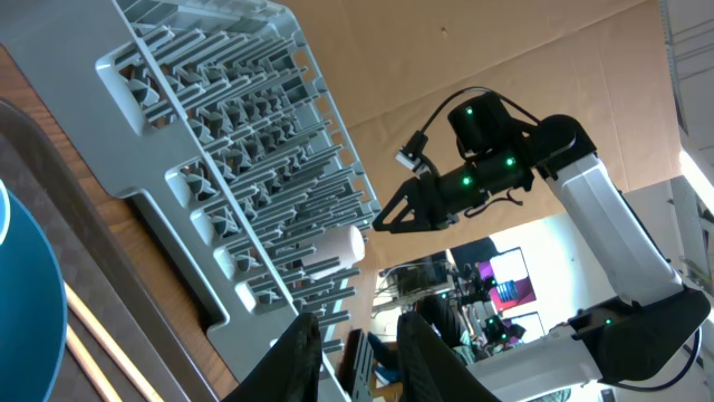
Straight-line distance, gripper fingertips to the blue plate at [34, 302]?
21.5 centimetres
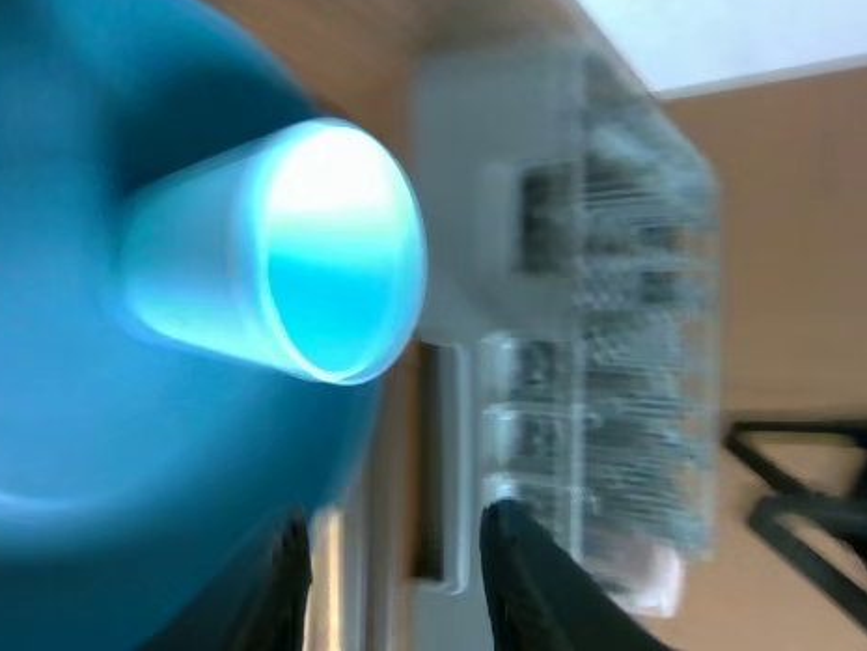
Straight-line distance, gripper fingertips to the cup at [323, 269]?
13.3 centimetres
